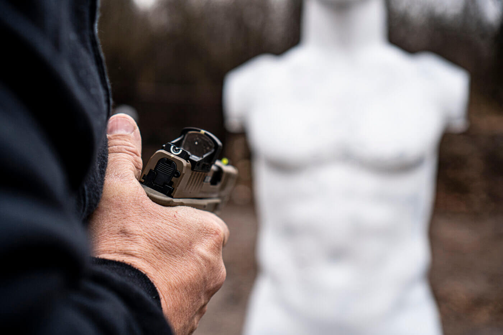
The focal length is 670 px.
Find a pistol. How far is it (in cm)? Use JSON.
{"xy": [190, 172], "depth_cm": 51.7}
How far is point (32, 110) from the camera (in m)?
0.339
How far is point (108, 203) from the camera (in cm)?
47.1
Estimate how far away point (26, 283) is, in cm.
32.4
